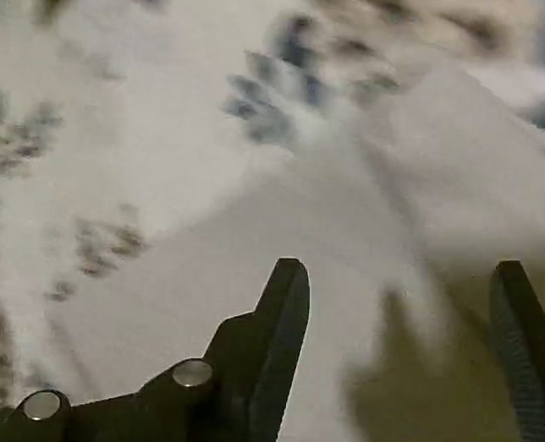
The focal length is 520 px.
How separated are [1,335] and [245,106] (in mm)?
591

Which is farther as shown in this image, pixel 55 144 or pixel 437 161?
pixel 55 144

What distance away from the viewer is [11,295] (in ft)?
2.071

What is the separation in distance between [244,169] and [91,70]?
23.1 cm

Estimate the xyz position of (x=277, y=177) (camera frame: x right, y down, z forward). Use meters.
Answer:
(0.003, -0.025, 0.304)

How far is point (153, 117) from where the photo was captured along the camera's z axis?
1.265 ft

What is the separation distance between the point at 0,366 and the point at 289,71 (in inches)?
27.30

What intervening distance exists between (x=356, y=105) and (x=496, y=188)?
0.281 feet

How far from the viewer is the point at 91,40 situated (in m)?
0.458

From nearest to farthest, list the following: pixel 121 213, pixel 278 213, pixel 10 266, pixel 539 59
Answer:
1. pixel 539 59
2. pixel 278 213
3. pixel 121 213
4. pixel 10 266

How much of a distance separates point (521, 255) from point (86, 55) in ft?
1.388

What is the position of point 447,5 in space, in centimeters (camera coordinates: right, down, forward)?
(8.0, -10.2, 22.0)

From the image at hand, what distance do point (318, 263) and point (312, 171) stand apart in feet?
0.171

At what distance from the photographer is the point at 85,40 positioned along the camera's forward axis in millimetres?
469

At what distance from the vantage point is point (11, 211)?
1.993 ft

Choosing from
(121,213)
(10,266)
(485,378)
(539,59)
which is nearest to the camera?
(539,59)

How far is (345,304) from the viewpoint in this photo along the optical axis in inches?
11.34

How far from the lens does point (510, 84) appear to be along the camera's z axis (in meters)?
0.203

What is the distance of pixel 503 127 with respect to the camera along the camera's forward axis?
20.8 cm

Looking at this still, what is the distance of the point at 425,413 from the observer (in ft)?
0.885

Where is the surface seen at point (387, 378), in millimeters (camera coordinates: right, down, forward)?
(61, 90, 281)

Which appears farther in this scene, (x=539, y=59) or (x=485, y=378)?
(x=485, y=378)
